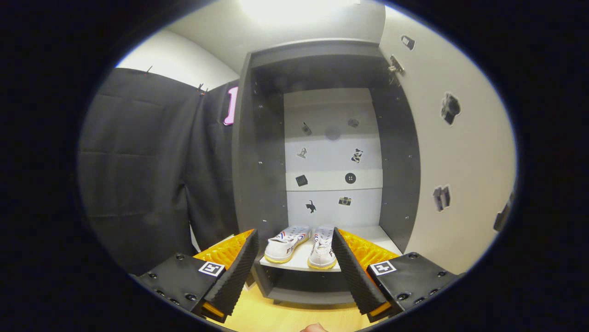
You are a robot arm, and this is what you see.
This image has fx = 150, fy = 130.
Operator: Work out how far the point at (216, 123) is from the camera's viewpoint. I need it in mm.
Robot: About 739mm
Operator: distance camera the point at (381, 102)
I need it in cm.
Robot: About 38.4cm
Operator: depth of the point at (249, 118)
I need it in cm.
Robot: About 28.9cm
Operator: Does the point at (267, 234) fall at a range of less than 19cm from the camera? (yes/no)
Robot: No
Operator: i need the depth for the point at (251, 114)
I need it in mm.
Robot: About 297mm
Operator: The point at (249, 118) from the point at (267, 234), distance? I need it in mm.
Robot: About 314mm
